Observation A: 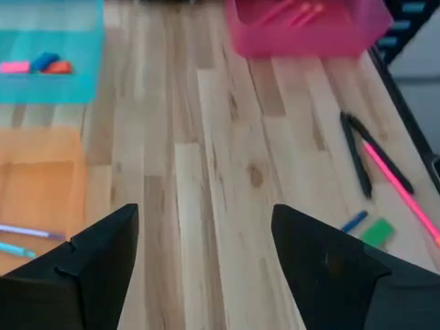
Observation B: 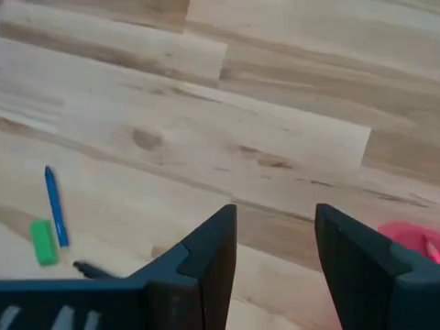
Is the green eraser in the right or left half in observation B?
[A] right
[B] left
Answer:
B
